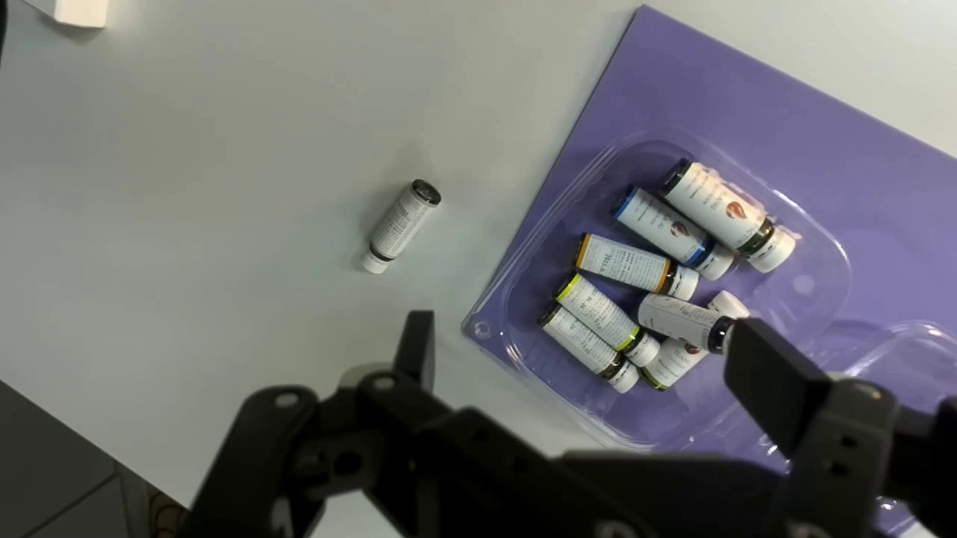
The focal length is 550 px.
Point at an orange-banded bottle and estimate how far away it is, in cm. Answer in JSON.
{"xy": [622, 263], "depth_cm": 35.2}
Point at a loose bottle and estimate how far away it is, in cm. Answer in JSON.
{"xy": [398, 226], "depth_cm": 39.3}
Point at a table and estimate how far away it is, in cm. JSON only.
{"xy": [223, 224], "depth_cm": 46.6}
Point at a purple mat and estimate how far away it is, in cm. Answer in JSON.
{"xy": [717, 82], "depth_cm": 32.7}
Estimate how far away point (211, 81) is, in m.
0.430
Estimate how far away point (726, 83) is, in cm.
32.6
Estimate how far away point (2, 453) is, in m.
1.339
